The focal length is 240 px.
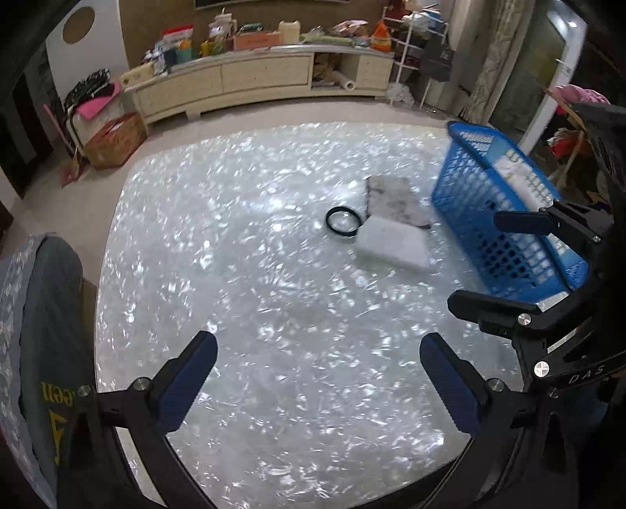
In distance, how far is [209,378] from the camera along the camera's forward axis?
0.199m

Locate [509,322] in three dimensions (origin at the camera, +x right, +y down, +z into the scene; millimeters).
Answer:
(89, 28, 82)

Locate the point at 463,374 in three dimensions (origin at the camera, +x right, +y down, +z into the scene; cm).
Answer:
(5.2, 4.0, 6.7)

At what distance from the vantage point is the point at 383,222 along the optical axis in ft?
0.935

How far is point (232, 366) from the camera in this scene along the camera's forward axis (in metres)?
0.208

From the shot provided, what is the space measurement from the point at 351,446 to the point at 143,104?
172.6 cm

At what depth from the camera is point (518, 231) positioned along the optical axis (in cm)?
13.8

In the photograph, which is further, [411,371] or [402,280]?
[402,280]

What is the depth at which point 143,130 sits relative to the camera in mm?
1037

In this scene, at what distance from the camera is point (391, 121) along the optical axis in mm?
1318

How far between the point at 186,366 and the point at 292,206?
26.1cm

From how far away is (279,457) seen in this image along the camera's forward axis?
6.59 inches

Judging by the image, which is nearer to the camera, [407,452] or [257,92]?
[407,452]

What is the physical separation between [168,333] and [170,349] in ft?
0.057

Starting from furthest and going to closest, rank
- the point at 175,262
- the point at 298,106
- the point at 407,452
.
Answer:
the point at 298,106, the point at 175,262, the point at 407,452

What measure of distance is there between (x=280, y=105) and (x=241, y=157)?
1.256 m

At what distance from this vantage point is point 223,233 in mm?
281
